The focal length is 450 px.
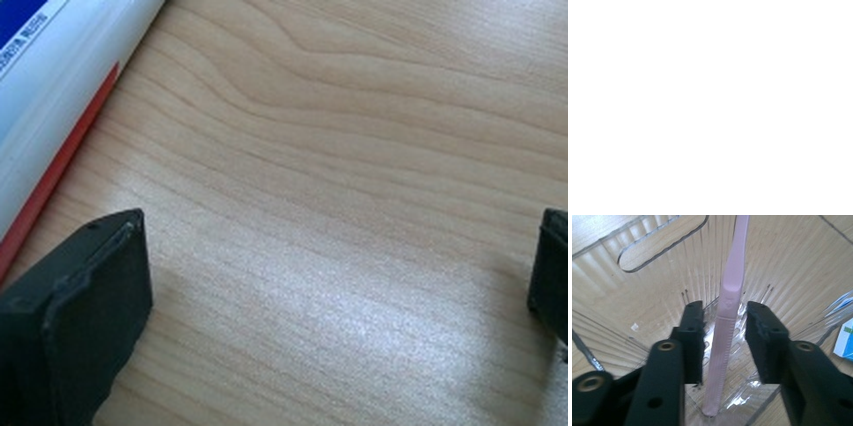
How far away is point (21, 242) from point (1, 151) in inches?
0.92

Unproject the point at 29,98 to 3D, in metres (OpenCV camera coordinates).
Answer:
(-0.057, -0.026, 0.101)

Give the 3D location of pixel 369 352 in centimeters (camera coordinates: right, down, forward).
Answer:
(1.9, 3.0, 9.7)

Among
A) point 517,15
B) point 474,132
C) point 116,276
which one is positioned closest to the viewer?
point 116,276

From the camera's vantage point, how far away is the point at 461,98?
12.7cm

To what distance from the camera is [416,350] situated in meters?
0.10

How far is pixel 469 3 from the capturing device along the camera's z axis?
14.4cm

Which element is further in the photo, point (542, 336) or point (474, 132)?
point (474, 132)

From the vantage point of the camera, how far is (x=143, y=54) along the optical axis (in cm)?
13.9

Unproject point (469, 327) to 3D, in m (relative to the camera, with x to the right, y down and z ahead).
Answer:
(0.041, 0.026, 0.098)

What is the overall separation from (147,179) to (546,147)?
0.353ft

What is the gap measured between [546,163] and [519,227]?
22mm

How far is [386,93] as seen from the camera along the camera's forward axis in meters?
0.13

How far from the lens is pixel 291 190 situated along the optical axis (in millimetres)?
116

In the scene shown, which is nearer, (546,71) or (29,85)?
(29,85)

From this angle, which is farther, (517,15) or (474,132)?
(517,15)

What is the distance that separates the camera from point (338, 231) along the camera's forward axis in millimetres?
110

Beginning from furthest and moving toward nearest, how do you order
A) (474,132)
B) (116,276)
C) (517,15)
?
(517,15)
(474,132)
(116,276)

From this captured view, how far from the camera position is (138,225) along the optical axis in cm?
8.5

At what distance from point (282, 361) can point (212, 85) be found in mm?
81

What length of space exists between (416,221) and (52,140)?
0.293ft

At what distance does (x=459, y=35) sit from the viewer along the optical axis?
0.14 meters

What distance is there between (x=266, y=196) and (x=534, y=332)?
7.0cm
